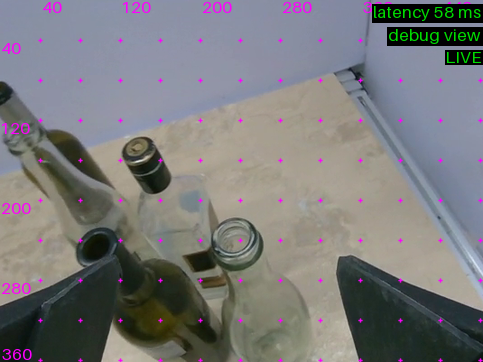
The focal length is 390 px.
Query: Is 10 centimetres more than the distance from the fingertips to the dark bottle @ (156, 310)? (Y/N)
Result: N
